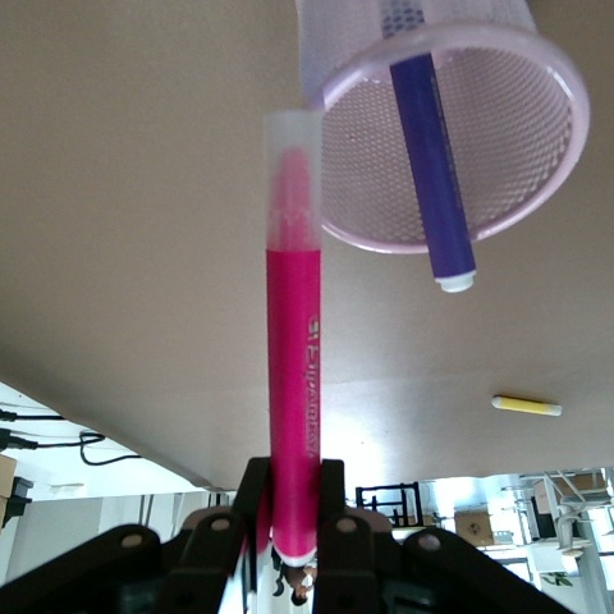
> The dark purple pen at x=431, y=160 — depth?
16.0 cm.
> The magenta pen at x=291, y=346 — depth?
13.3 cm.
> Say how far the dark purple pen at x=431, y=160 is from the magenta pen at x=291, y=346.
7.7 cm.
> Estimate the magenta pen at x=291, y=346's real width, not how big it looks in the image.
1.4 cm.
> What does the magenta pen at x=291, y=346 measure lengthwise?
12.8 cm.
